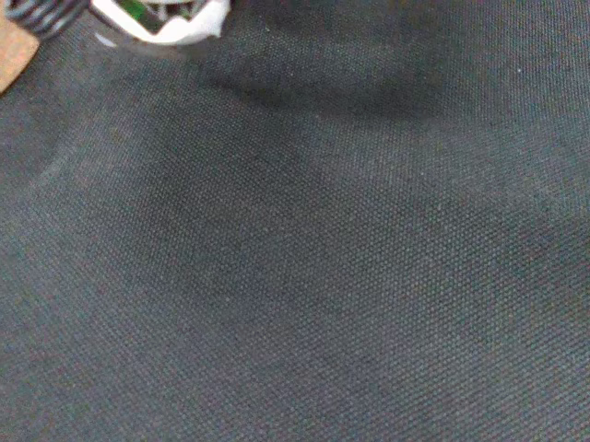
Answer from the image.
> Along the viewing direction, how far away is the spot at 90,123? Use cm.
12.4
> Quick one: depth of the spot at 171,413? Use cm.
9.3
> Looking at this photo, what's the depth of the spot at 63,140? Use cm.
12.2
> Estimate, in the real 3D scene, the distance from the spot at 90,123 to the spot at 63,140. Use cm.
0.7
